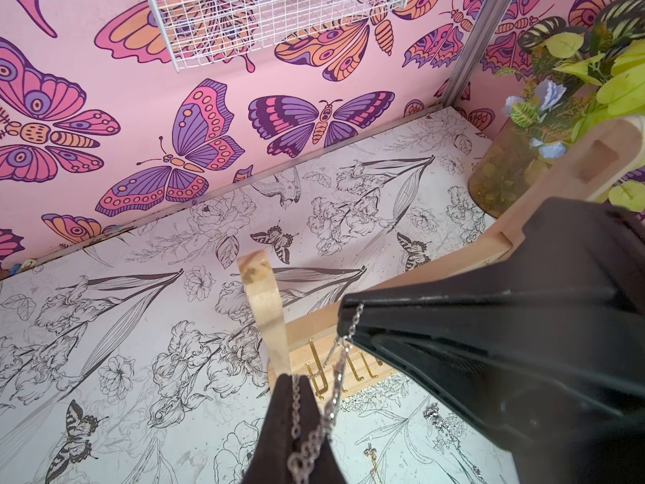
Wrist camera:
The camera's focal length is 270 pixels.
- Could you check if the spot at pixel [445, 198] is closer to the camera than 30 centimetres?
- No.
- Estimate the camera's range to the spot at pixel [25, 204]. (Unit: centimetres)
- The spot at pixel [25, 204] sits about 38.1 centimetres away.
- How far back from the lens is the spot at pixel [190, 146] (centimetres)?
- Maybe 47.6 centimetres.
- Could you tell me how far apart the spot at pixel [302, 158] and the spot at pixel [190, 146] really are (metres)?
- About 0.252 metres, straight-line.
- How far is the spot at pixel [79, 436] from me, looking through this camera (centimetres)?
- About 35.4 centimetres.
